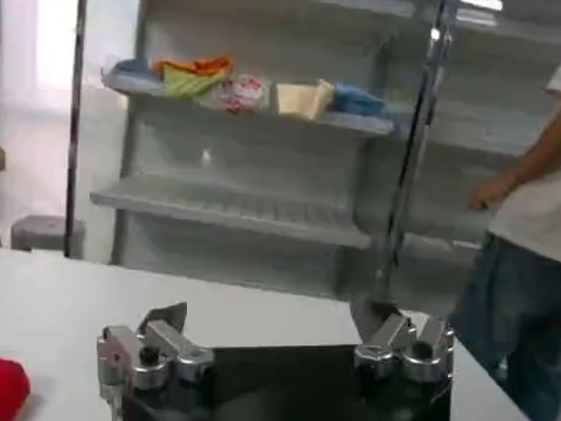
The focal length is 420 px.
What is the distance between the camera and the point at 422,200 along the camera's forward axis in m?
1.26

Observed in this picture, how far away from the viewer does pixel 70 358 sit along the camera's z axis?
38.4 centimetres

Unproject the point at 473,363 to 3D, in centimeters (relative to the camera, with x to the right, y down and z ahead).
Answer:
(23.9, 19.0, 51.8)

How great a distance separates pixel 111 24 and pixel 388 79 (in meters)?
0.91

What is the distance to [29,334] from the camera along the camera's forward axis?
409 millimetres

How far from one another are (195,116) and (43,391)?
1.35 metres

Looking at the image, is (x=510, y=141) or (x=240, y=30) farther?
(x=240, y=30)

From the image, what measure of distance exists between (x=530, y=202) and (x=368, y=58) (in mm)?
912

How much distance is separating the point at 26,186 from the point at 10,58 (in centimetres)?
55.7

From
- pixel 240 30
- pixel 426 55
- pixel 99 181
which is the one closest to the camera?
pixel 426 55

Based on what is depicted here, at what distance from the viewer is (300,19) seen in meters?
1.40

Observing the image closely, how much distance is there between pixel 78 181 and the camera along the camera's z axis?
119.5 centimetres

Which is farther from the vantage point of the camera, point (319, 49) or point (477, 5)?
point (319, 49)

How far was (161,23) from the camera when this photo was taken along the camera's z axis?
1547 mm

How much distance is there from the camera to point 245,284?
1.70 metres

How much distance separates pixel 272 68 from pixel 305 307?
3.967ft

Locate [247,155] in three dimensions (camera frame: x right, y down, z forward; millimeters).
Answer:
(-129, -213, 1616)

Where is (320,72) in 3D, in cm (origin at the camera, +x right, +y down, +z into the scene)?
(15.0, -52.2, 160.0)

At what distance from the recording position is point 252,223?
1.29 m

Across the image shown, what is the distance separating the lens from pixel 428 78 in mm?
1127

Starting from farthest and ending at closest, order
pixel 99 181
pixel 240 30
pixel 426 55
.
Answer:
pixel 240 30
pixel 99 181
pixel 426 55

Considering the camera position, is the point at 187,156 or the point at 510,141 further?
the point at 187,156

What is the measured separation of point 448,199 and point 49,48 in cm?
169.8
